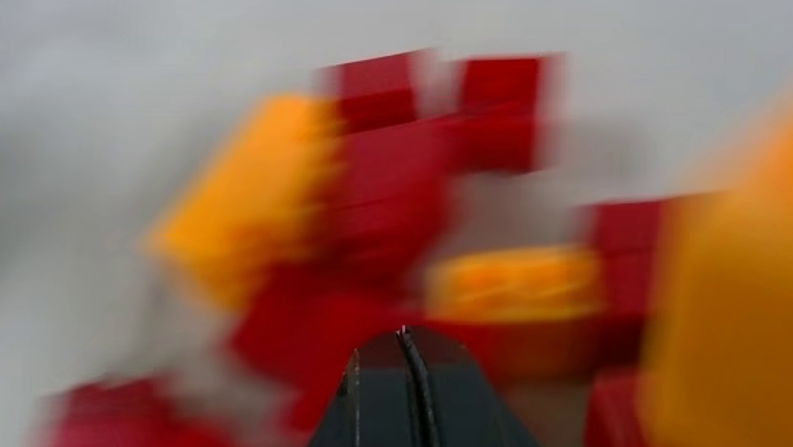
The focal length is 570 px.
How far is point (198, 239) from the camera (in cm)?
13.6
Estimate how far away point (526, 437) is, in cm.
6.7
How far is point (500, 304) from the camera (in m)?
0.12
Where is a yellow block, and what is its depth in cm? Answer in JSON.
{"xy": [244, 219], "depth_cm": 13.5}
